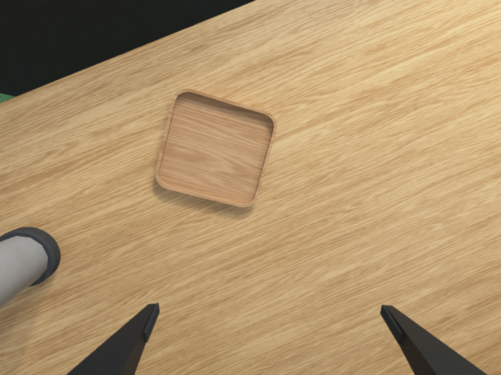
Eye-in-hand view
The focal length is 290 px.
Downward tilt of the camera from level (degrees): 79°
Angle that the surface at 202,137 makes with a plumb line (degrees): 90°
